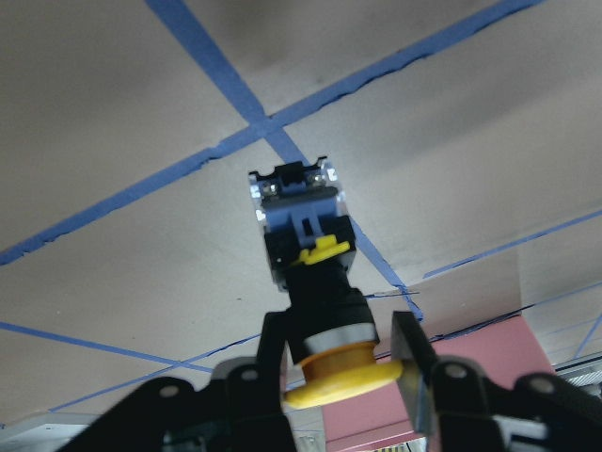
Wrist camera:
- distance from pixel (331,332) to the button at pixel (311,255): 1.0 inches
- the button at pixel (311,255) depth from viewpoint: 5.4 inches
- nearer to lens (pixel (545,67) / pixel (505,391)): Pixel (505,391)
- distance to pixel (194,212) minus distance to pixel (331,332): 4.1 inches
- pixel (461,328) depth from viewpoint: 22.5 inches
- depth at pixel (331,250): 5.5 inches
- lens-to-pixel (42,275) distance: 10.1 inches
